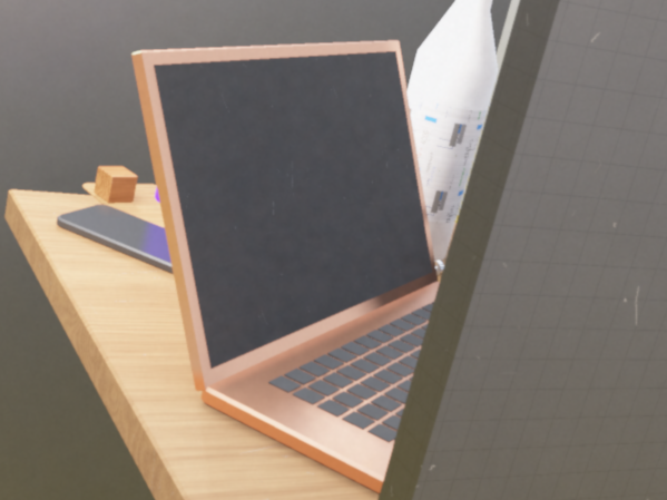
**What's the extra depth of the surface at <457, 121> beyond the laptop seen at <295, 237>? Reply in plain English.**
It's 8.8 in farther away.

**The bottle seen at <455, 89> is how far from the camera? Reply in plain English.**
41.0 in.

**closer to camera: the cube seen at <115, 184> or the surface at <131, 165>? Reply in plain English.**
Should be the cube seen at <115, 184>.

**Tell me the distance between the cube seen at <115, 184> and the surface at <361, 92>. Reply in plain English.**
I'd say 10.0 in.

